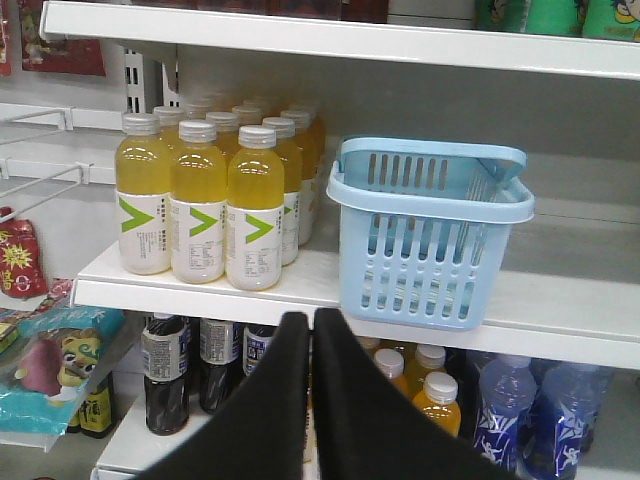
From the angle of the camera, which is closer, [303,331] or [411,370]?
[303,331]

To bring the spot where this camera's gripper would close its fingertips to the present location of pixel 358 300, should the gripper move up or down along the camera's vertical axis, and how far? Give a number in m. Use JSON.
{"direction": "down", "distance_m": 0.053}

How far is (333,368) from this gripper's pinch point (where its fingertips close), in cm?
3.3

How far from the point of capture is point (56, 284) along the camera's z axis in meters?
0.978

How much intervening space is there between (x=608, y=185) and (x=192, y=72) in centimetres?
71.4

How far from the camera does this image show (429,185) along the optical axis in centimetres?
69.9

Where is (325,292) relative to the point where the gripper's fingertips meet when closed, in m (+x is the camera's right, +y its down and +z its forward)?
(0.021, 0.055, 0.464)

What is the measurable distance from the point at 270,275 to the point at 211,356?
0.841ft

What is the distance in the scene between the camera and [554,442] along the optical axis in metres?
0.676

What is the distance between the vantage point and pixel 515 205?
1.466ft

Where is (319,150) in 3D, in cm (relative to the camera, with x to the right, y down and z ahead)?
(1.8, -10.2, 71.4)

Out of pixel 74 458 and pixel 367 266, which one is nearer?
pixel 367 266

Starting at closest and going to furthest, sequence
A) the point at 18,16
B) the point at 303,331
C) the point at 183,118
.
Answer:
the point at 303,331 < the point at 183,118 < the point at 18,16

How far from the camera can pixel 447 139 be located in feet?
2.690

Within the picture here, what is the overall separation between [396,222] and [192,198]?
0.222 meters

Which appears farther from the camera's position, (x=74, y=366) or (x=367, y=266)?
(x=74, y=366)

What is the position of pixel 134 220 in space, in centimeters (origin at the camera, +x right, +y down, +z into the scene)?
(-19.6, -0.1, 56.2)

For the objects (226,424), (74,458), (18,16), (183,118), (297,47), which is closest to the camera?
(226,424)

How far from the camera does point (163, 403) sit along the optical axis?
2.396 feet

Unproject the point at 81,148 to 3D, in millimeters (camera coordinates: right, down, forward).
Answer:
(-399, -129, 878)

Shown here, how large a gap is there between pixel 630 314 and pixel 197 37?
1.874 feet

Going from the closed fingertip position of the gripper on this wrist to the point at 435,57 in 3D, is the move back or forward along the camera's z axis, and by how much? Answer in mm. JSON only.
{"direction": "forward", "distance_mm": 325}

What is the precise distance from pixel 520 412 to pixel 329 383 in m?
0.675

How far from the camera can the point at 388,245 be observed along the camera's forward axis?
491 mm

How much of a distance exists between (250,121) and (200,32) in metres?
0.191

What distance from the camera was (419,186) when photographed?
2.291 ft

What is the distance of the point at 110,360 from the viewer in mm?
835
